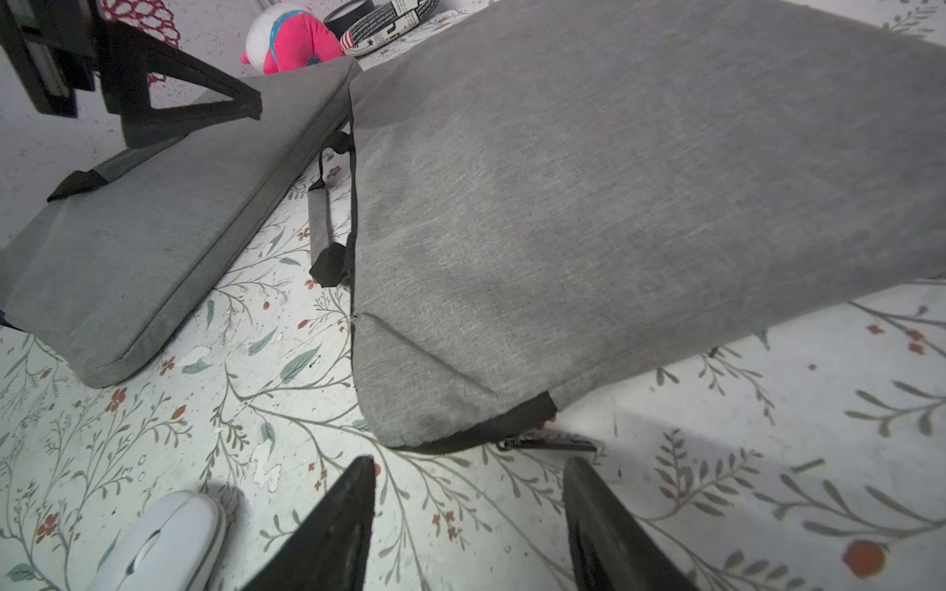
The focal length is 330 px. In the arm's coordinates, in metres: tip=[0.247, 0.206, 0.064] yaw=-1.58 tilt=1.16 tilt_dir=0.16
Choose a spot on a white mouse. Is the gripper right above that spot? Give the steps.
White mouse: pixel (162, 557)
Going straight down, the gripper lands at: (516, 505)
Gap right in the image ≈ -0.160 m
Gap up in the image ≈ -0.016 m
Image right, in the arm's axes = (cos(yaw), sin(yaw)) = (cos(-1.58), sin(-1.58)) = (-0.009, -1.000)
Image up, in the arm's axes = (-sin(yaw), cos(yaw)) = (1.000, -0.009)
Move = gap right × image right + gap up × image up = -0.160 × (-0.009, -1.000) + (-0.016) × (1.000, -0.009) = (-0.015, 0.160) m
Goal = tip + move = (0.247, 0.206) + (-0.015, 0.160) = (0.232, 0.366) m
Distance to move = √((-0.015)² + 0.160²) = 0.161 m
Lined up (within 0.02 m)? 0.161 ≥ 0.02, so no
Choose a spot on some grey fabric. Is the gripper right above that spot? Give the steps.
Grey fabric: pixel (642, 177)
Going straight down, the gripper lands at: (516, 505)
Gap right in the image ≈ 0.077 m
Gap up in the image ≈ 0.110 m
Image right, in the arm's axes = (cos(yaw), sin(yaw)) = (cos(-1.58), sin(-1.58)) = (-0.009, -1.000)
Image up, in the arm's axes = (-sin(yaw), cos(yaw)) = (1.000, -0.009)
Move = gap right × image right + gap up × image up = 0.077 × (-0.009, -1.000) + 0.110 × (1.000, -0.009) = (0.109, -0.078) m
Goal = tip + move = (0.247, 0.206) + (0.109, -0.078) = (0.356, 0.128) m
Distance to move = √(0.109² + (-0.078)²) = 0.134 m
Lined up (within 0.02 m)? 0.134 ≥ 0.02, so no
